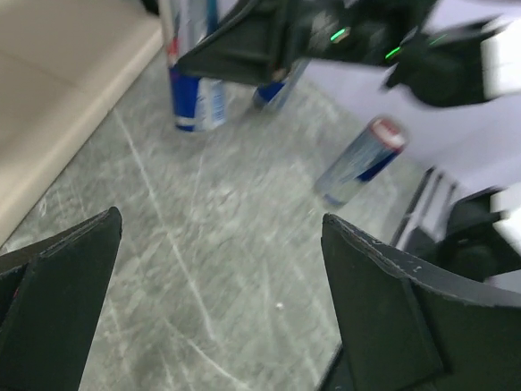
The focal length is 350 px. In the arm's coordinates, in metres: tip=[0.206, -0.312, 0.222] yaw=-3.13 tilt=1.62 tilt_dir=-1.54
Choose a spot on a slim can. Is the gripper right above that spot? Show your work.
Slim can: pixel (269, 97)
Spot straight below the gripper: (138, 353)
Offset right in the picture ~ 0.123 m
Offset up in the picture ~ 0.377 m
Picture right, in the arm's axes = (cos(yaw), sin(yaw)) = (cos(-3.13), sin(-3.13)) = (-1.000, -0.012)
Picture up, in the arm's axes = (-sin(yaw), cos(yaw)) = (0.012, -1.000)
Move = offset right * picture right + offset up * picture up = 0.123 * (-1.000, -0.012) + 0.377 * (0.012, -1.000) = (-0.118, -0.378) m
New position = tip + move = (0.206, -0.312) + (-0.118, -0.378) = (0.088, -0.690) m
Distance to move = sqrt((-0.118)**2 + (-0.378)**2) = 0.396 m
Lined up (within 0.02 m)? 0.396 >= 0.02, so no
